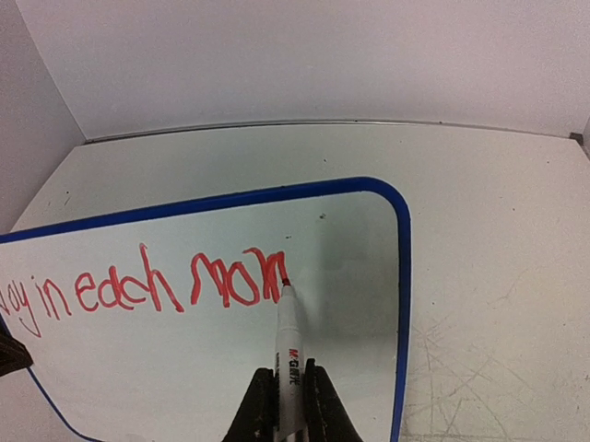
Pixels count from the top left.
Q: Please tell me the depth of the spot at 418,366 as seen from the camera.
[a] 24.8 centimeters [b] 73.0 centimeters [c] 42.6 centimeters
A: a
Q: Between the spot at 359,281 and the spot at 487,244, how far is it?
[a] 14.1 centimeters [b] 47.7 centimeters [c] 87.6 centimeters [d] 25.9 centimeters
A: d
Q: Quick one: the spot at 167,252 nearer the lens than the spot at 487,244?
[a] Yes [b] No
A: a
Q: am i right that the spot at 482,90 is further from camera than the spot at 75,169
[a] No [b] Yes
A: a
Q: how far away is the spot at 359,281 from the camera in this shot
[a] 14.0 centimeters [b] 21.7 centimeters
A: a
